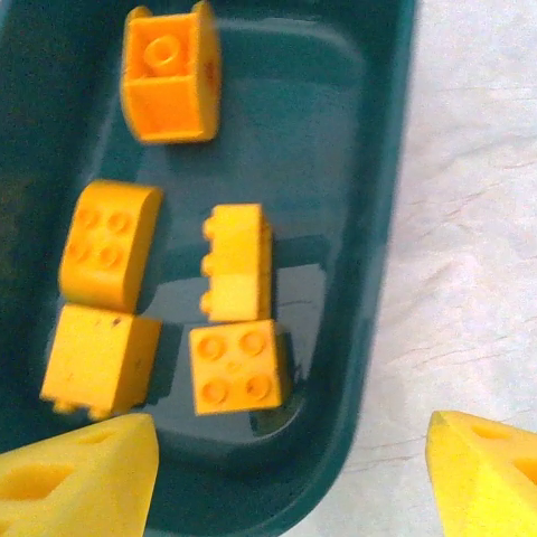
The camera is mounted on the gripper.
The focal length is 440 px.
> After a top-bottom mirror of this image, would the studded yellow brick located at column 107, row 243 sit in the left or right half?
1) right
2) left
2
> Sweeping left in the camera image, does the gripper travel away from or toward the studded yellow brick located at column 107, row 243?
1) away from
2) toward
2
